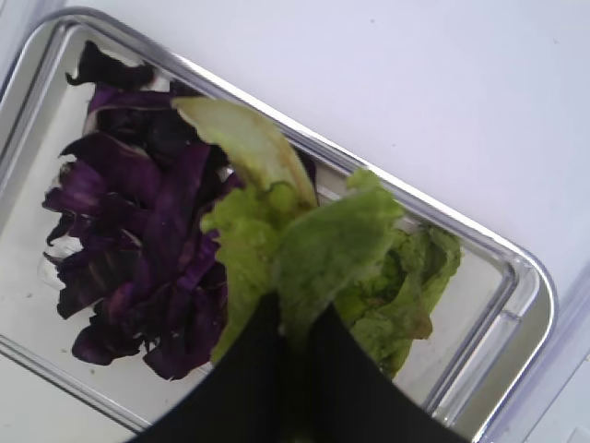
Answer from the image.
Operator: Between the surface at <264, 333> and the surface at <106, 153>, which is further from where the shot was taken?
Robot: The surface at <106, 153>.
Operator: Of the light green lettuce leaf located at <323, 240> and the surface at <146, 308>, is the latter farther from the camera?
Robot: Yes.
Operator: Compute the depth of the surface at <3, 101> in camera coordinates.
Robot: 21.2 cm.
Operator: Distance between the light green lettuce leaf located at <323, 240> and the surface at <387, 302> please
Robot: 9.7 cm.
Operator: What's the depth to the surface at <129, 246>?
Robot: 20.3 cm.
